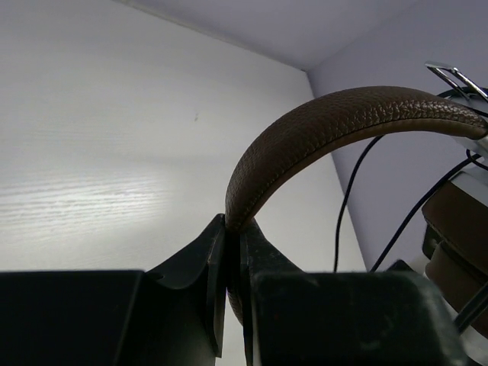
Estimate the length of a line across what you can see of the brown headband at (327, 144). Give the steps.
True span ≈ 8.4 cm
Opposite edges: (229, 183), (446, 99)
Apparent span = √((446 - 229)² + (183 - 99)²) = 233 px
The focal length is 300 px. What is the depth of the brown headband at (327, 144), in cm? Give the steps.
Distance from the camera = focal length × true span / apparent span = 300 × 8.4 / 233 = 10.8 cm
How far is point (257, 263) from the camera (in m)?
0.085
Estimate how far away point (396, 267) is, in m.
0.272
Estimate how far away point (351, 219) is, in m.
0.815
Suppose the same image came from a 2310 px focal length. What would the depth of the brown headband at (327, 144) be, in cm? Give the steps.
Distance from the camera = focal length × true span / apparent span = 2310 × 8.4 / 233 = 83.3 cm
